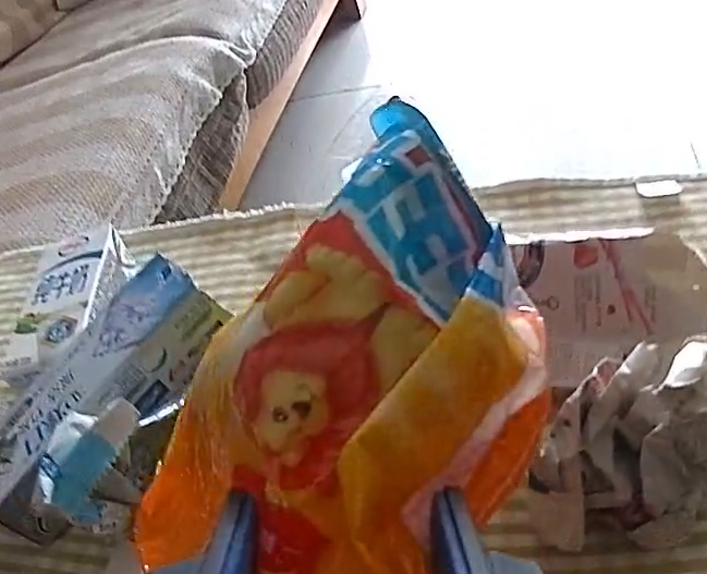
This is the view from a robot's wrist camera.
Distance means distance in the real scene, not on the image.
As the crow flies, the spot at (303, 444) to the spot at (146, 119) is 0.73 meters.
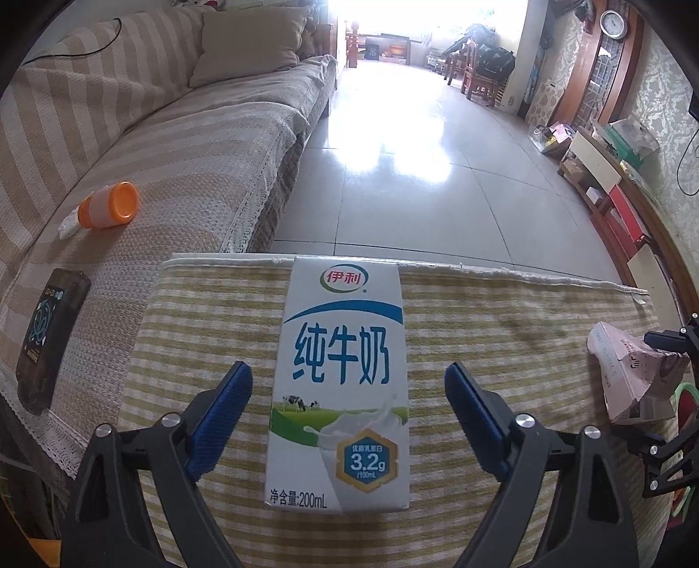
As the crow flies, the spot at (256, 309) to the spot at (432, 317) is 0.11 meters.
